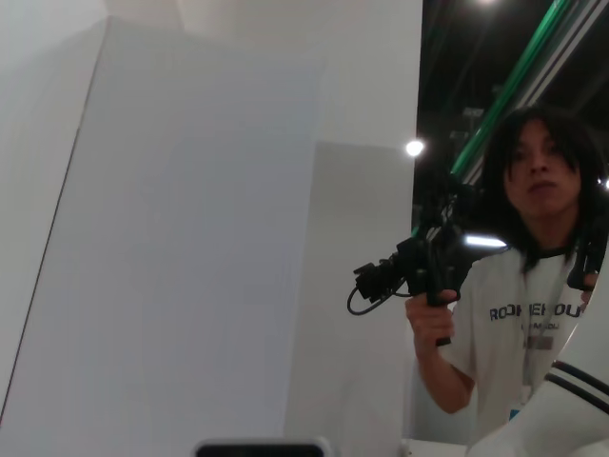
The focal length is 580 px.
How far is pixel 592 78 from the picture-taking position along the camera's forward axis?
3.71m

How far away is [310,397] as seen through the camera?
1.82 metres

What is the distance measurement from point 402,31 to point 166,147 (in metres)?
1.68

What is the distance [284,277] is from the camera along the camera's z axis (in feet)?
2.90

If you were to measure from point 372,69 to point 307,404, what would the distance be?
4.198ft

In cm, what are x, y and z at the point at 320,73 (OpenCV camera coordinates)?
(3.9, -28.1, 103.6)

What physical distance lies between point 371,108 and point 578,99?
2.40 m

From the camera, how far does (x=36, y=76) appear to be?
78.1cm

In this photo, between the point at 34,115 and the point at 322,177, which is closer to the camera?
the point at 34,115

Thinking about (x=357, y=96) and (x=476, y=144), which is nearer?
(x=357, y=96)

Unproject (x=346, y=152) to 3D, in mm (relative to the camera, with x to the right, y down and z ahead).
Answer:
(179, -289, 2134)

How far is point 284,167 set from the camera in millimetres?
952

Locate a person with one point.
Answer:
[533, 287]

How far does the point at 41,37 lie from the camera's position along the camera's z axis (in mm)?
788

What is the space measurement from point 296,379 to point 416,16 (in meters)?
1.52

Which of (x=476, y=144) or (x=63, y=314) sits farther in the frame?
(x=476, y=144)

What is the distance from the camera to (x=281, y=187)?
938 mm

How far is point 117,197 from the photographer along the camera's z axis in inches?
34.98
